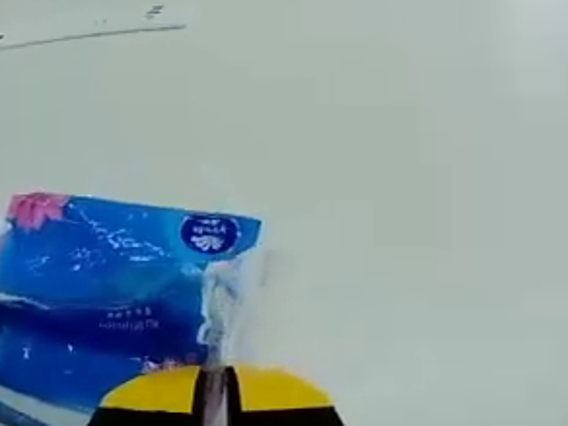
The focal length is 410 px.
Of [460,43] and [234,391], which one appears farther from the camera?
[460,43]

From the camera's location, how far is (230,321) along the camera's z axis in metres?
0.143

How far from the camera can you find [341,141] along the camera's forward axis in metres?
0.213

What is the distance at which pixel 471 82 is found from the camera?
242mm

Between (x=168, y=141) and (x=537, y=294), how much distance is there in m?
0.204

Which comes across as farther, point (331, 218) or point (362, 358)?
point (331, 218)

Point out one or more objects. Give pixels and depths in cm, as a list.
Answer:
- blue tissue pack [100, 302]: 13.9 cm

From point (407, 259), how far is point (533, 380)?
7.7 centimetres

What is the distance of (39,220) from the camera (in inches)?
6.50

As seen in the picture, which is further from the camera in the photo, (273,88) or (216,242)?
(273,88)

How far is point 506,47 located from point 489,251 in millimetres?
197

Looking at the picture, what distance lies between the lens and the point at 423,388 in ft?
0.441

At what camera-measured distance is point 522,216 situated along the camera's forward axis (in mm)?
177

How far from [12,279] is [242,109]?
0.155 m

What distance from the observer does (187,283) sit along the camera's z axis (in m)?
0.141

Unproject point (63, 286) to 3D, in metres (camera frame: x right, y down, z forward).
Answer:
(-0.086, 0.031, 0.143)

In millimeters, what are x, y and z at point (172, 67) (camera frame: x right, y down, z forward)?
(-77, -103, 268)

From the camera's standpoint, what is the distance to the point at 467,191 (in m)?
0.188
